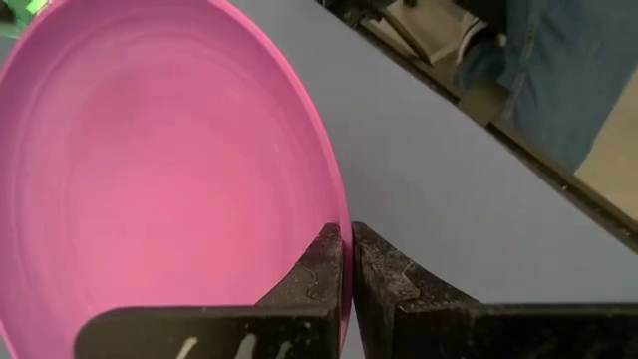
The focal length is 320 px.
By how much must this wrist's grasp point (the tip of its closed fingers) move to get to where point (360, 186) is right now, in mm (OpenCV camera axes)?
(17, -16, 115)

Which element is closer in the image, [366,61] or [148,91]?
[148,91]

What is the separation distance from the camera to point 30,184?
16.2 cm

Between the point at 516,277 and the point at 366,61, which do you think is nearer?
the point at 516,277

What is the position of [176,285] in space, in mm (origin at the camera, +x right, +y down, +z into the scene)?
(-69, 49, 153)

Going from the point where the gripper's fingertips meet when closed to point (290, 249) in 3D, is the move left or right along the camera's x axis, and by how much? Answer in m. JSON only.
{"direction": "left", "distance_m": 0.023}

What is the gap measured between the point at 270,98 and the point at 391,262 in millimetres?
80

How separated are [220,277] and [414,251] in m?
0.12

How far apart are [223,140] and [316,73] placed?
0.13 m

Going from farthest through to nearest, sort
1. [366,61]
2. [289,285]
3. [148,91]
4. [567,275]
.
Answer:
1. [366,61]
2. [567,275]
3. [148,91]
4. [289,285]

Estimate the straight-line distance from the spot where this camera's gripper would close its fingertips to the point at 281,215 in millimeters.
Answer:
35

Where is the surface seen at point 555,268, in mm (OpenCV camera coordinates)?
(149, 54, 203)

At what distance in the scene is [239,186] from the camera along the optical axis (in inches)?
5.56

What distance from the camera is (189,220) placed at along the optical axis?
0.497ft

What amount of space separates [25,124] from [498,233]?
273 millimetres

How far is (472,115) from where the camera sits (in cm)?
22.9

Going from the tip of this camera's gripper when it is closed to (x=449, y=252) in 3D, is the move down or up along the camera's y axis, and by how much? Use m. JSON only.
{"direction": "down", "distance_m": 0.027}

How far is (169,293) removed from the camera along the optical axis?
0.15 m

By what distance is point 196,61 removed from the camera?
0.13 m

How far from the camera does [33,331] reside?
0.16m

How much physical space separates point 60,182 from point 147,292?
7.3cm

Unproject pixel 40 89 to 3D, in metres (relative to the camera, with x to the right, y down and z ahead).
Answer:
(-0.133, -0.044, 0.151)

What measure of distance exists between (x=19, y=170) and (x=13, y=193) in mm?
13

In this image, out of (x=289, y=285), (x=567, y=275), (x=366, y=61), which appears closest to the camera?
(x=289, y=285)

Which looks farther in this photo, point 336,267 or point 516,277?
point 516,277

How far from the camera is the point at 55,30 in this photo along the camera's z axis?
13.8 centimetres

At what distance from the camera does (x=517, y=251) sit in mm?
207
